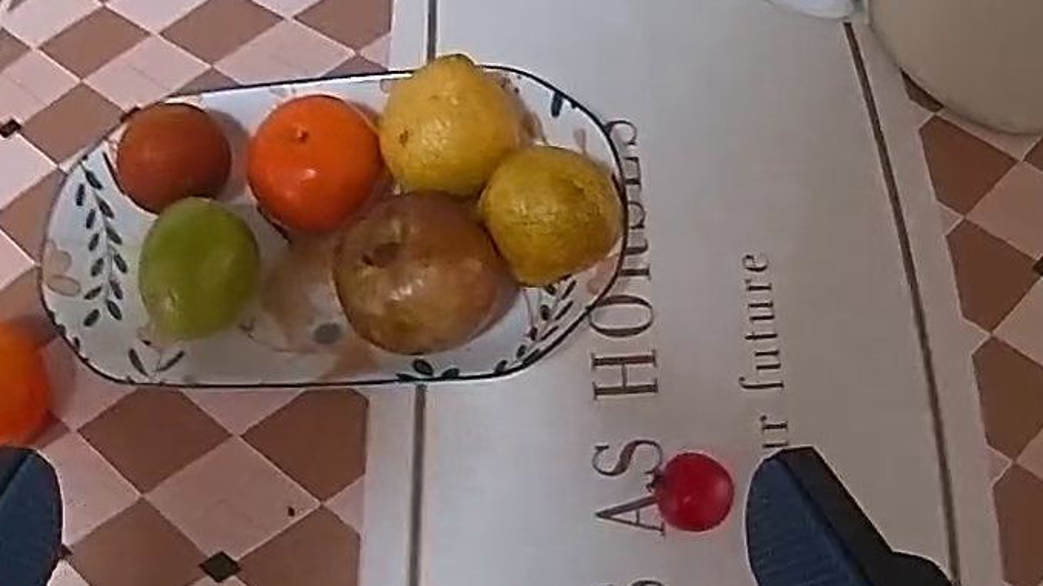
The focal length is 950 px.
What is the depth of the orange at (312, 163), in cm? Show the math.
True size ≈ 6.1 cm
Edges: (264, 212), (362, 114)
Size in pixels = √((362 − 264)² + (212 − 114)²) = 139 px
Distance = focal length × true size / size in pixels = 950 × 6.1 / 139 = 41.7 cm
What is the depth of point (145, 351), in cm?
42.0
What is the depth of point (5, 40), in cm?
56.5
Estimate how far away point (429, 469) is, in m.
0.384
